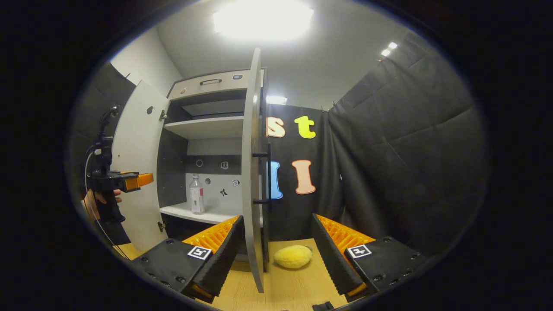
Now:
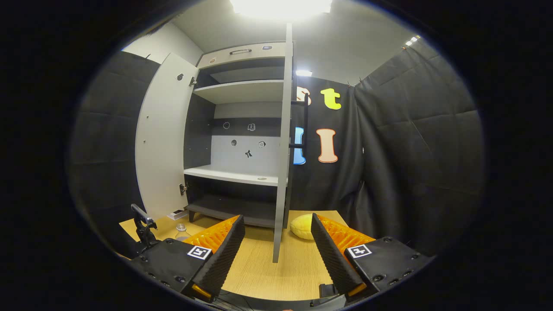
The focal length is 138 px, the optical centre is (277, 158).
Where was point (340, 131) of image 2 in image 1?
[316, 160]
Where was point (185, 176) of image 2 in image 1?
[161, 215]
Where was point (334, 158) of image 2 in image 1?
[312, 188]
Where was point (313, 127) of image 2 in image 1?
[288, 159]
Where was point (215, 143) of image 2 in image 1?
[189, 181]
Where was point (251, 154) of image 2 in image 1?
[226, 192]
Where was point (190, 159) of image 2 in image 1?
[165, 199]
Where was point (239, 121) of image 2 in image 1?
[211, 158]
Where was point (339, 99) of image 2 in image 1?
[313, 127]
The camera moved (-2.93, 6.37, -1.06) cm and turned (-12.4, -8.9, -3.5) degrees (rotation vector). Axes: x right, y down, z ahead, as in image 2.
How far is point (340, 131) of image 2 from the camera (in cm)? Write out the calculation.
In image 1: (316, 160)
Lens distortion: too large to triangulate
Depth by eye ≈ 100.3 cm
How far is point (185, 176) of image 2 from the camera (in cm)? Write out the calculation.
In image 1: (161, 215)
Lens distortion: too large to triangulate
Depth by eye ≈ 59.7 cm
